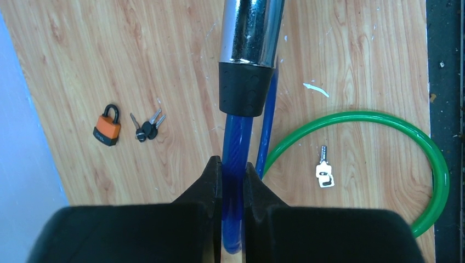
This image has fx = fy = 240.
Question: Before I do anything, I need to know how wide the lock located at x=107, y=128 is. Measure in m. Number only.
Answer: 0.043

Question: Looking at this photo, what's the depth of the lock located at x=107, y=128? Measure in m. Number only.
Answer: 0.419

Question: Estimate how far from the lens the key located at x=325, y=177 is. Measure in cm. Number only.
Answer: 30.3

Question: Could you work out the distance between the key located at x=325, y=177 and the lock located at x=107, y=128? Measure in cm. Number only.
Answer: 36.9

